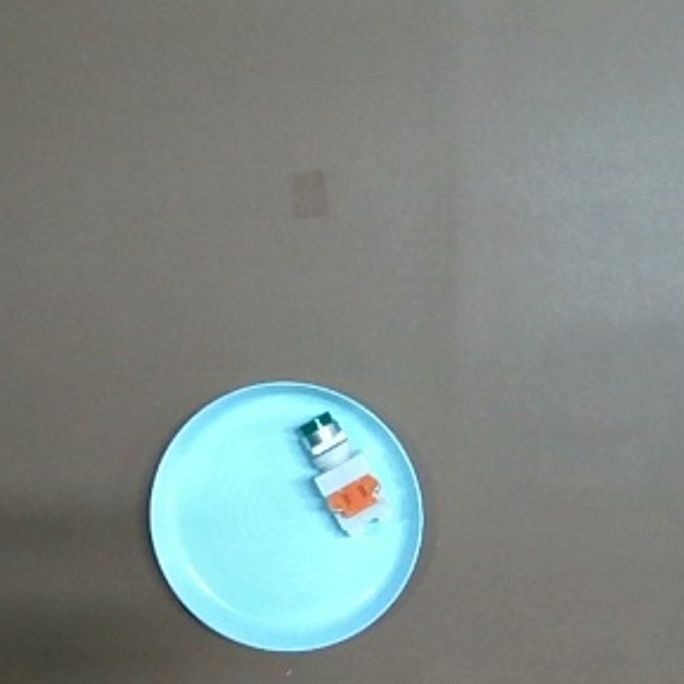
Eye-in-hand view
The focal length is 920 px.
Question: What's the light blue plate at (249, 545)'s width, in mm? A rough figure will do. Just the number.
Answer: 184

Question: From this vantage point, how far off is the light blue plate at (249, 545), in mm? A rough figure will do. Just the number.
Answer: 629

